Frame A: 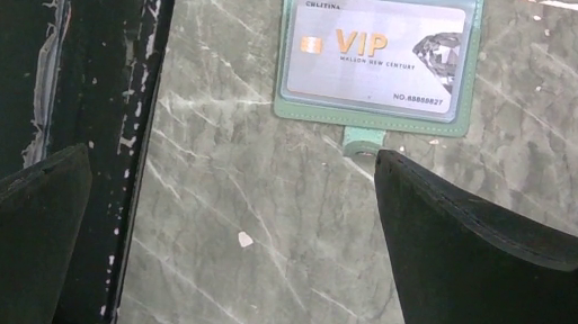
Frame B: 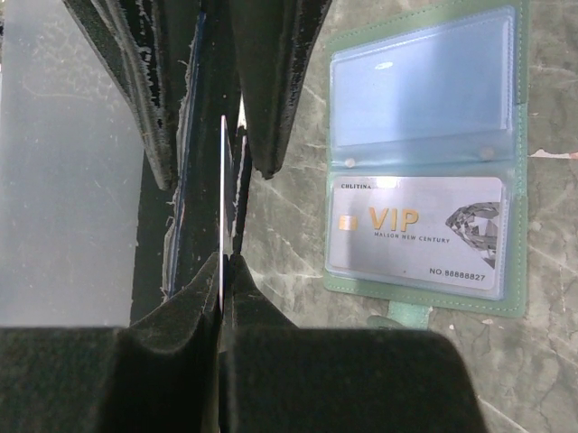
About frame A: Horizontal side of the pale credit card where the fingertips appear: left
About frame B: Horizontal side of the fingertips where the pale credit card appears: right
